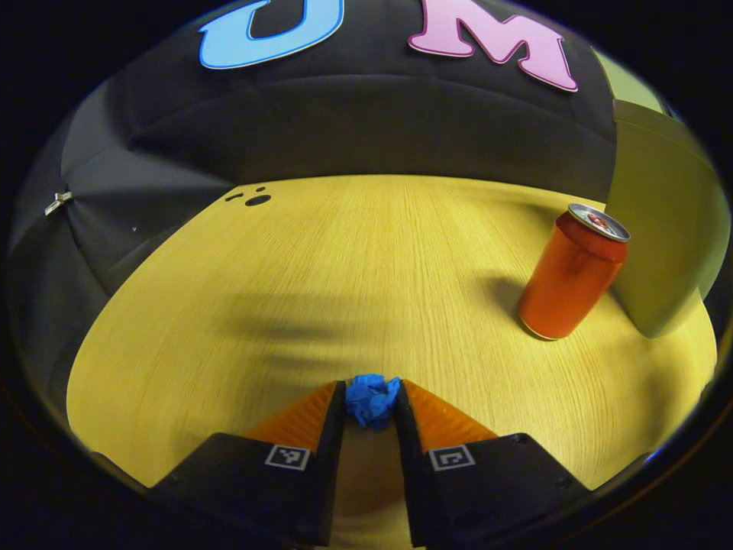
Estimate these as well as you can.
does the can near (572, 275) sit further than 9 inches away from the lens
Answer:
No
Find how much deeper the spot at pixel (548, 312) is than the blue crumpled paper near (373, 396) in this image. (in inches)
Answer:
About 1.1 inches
Which one's further back, the wooden desk near (352, 268) or the spot at pixel (254, 396)?
Answer:
The wooden desk near (352, 268)
What's the distance from my viewpoint to the spot at pixel (294, 427), in inches?
Answer:
About 3.3 inches
Find the depth of the spot at pixel (301, 101). (in inches)
Answer:
About 12.5 inches
